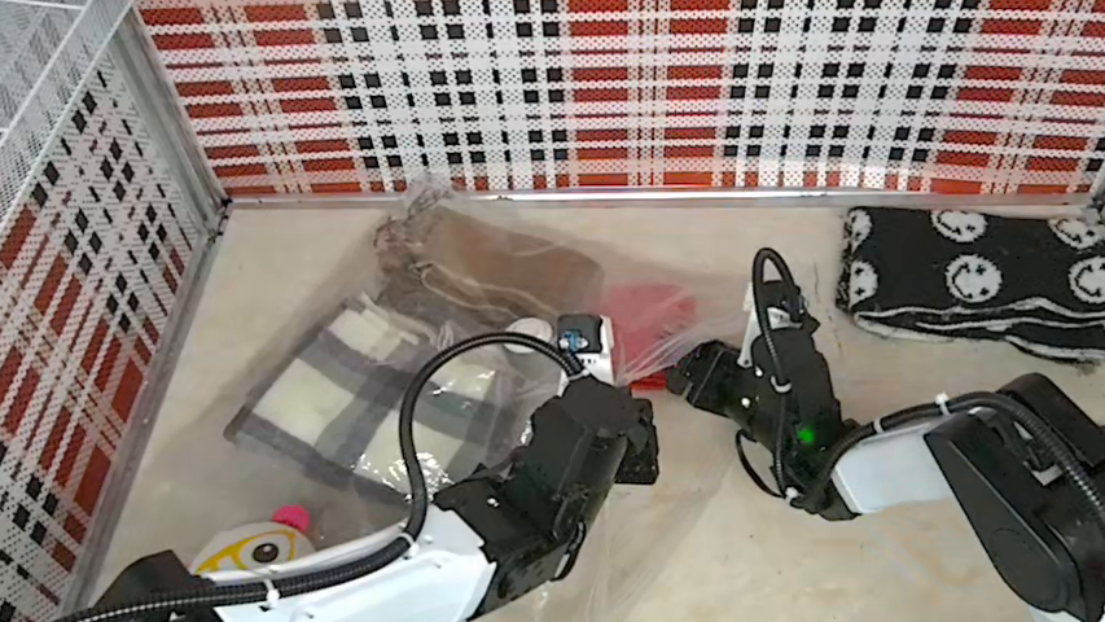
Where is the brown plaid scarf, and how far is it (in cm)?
(432, 254), 109.8 cm
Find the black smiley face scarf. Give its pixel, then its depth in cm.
(1052, 283), 107.7 cm
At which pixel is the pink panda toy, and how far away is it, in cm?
(288, 530), 88.5 cm
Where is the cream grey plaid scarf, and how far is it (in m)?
(342, 398), 0.969 m
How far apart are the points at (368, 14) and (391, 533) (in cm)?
69.8
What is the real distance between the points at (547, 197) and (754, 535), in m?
0.577
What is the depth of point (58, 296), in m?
0.956
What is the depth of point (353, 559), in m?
0.527
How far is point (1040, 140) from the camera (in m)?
1.216
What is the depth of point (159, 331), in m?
1.162
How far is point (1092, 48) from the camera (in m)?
1.110
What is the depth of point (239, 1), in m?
1.050
